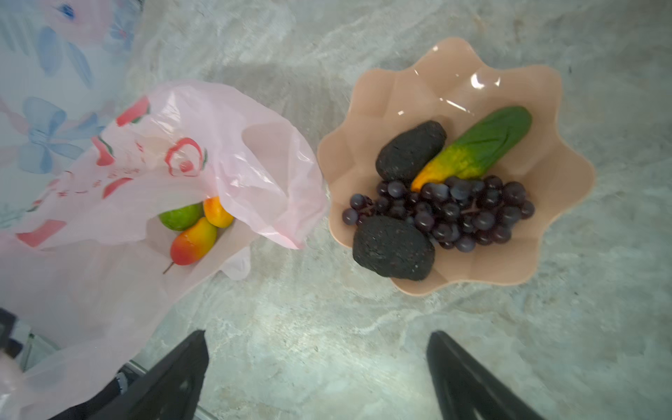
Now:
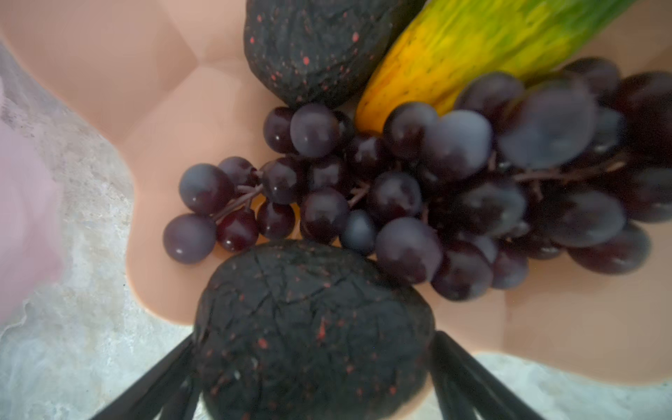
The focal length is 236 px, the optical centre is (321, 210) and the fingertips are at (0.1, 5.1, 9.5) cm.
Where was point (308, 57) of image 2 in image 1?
[398, 167]
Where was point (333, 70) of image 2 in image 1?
[405, 171]
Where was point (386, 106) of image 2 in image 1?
[422, 183]
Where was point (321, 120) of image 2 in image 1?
[399, 184]
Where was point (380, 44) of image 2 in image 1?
[420, 165]
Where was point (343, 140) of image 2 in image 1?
[406, 193]
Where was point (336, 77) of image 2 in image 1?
[406, 173]
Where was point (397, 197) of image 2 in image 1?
[423, 208]
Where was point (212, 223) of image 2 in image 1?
[358, 212]
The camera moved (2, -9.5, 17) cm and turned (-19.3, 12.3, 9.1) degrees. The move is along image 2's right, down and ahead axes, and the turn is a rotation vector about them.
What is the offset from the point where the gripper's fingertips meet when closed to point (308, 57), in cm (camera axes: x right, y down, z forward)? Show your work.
Same point in image 1: (398, 167)
Lens distortion: small, but non-square pixels can throw off triangulation
Depth ≈ 7.9 cm
Right of the camera ≈ -0.4 cm
Down from the camera ≈ -4.8 cm
From the fingertips = (right, down, depth) - fingertips = (-0.4, -4.8, 7.9) - (0.1, 5.1, 9.5) = (-0.5, -9.9, -1.6) cm
Between the fingers? no
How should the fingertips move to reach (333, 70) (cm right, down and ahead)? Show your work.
Same point in image 1: (405, 171)
Lens distortion: small, but non-square pixels can throw off triangulation
Depth ≈ 8.1 cm
Right of the camera ≈ 0.4 cm
Down from the camera ≈ -4.5 cm
From the fingertips = (right, down, depth) - fingertips = (0.4, -4.5, 8.1) - (0.1, 5.1, 9.5) = (0.3, -9.6, -1.4) cm
Between the fingers? no
